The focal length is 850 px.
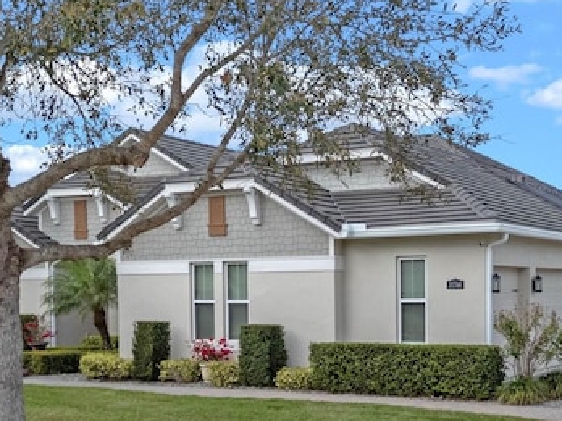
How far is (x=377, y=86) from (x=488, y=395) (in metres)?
8.68

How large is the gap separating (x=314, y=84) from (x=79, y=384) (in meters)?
12.8

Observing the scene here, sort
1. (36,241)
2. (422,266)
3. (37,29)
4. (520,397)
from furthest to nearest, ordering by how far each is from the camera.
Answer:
(36,241), (422,266), (520,397), (37,29)

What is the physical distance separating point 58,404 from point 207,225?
17.6 feet

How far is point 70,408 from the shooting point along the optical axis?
47.5 feet

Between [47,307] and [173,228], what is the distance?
21.3 ft

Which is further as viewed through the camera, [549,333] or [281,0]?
[549,333]

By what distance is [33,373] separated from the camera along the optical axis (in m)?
20.8

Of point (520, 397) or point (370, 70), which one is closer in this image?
point (370, 70)

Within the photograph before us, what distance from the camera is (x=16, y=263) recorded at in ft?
23.1

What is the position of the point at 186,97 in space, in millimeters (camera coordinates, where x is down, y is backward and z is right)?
(-962, -7438, -806)

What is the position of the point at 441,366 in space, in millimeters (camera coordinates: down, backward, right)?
(2821, -15159, 2898)

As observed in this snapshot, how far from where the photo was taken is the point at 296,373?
16.7m

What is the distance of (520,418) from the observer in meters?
12.6

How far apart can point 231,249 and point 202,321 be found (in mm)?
1856

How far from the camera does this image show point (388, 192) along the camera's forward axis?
1807 cm

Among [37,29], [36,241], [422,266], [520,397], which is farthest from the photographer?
[36,241]

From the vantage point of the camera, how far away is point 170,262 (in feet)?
63.0

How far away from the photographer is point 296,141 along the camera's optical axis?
23.9ft

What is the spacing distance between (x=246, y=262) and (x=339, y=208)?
230 cm

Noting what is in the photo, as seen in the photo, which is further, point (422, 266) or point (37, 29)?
point (422, 266)

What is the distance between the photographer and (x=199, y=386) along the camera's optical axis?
693 inches

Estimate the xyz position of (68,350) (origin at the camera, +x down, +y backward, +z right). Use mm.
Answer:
(3546, -21525, -5349)
